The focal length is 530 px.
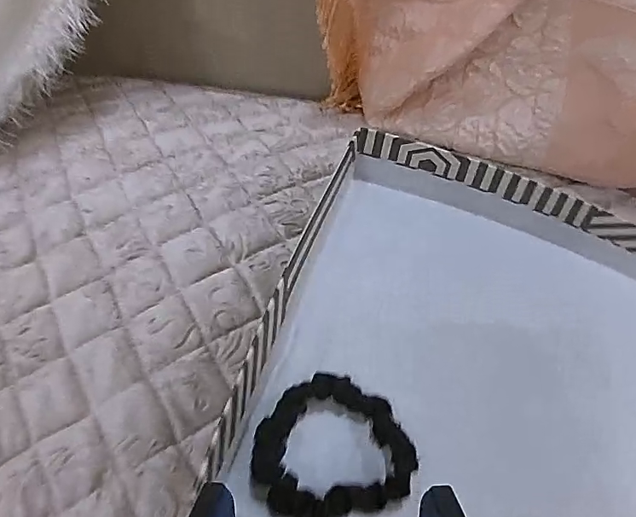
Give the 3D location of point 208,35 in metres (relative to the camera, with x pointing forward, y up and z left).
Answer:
(0.412, 0.192, 0.090)

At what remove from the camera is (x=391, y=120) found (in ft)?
1.239

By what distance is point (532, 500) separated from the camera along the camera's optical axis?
0.195 meters

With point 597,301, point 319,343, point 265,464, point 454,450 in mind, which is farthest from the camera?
point 597,301

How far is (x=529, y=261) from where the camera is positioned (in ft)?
0.960

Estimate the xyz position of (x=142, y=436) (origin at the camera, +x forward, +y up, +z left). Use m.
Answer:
(0.205, -0.073, 0.075)

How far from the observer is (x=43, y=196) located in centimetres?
30.1

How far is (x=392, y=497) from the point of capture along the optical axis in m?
0.184

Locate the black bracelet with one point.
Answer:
(332, 450)

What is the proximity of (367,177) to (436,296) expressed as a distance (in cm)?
9.3

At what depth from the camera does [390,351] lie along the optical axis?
24.0 cm

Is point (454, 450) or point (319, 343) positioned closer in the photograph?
point (454, 450)

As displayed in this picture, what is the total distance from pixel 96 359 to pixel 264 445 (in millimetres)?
96

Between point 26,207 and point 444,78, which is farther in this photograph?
point 444,78

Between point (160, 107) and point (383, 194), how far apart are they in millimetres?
197

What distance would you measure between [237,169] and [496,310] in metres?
0.178

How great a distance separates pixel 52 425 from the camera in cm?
20.3

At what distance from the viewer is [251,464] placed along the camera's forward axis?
7.40 inches
